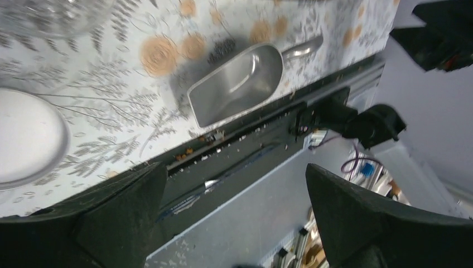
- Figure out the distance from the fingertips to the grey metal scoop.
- approximately 204 millimetres
